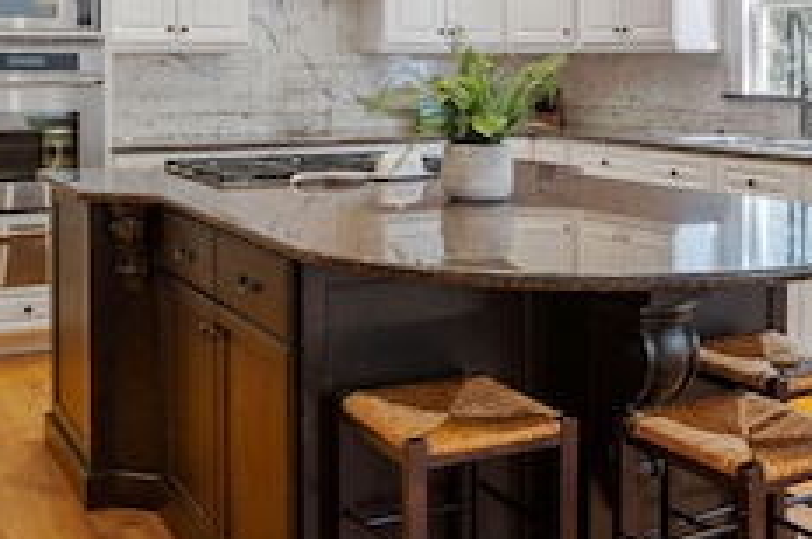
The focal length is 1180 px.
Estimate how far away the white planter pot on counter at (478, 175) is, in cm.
291.8
